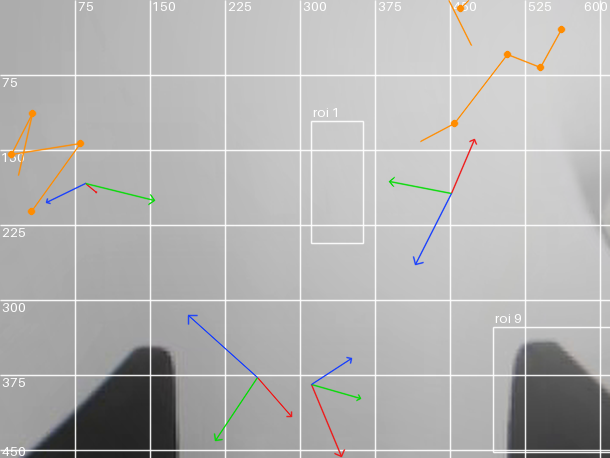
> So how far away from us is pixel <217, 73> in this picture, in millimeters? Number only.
507
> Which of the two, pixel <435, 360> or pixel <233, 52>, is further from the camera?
pixel <233, 52>
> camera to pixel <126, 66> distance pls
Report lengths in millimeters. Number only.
512
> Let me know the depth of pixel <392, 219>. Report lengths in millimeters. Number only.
438
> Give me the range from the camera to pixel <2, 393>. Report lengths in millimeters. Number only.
385
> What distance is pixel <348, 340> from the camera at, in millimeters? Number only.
397
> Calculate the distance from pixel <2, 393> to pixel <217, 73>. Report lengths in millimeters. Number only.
220
